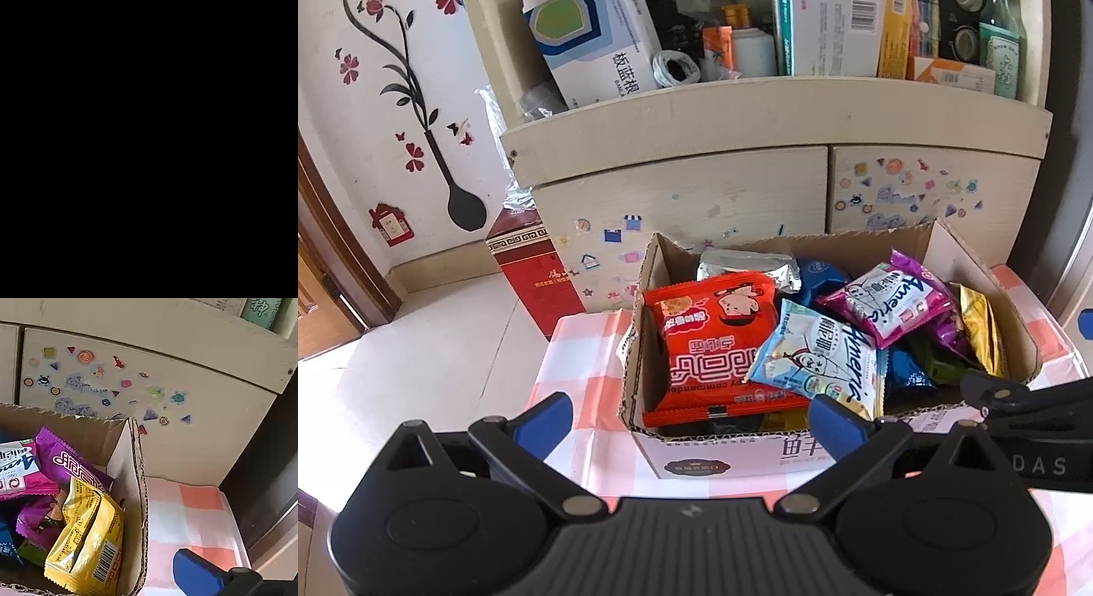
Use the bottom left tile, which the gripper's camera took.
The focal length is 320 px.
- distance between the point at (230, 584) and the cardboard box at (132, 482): 7.2 inches
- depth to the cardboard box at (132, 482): 10.3 inches
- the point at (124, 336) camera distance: 10.7 inches
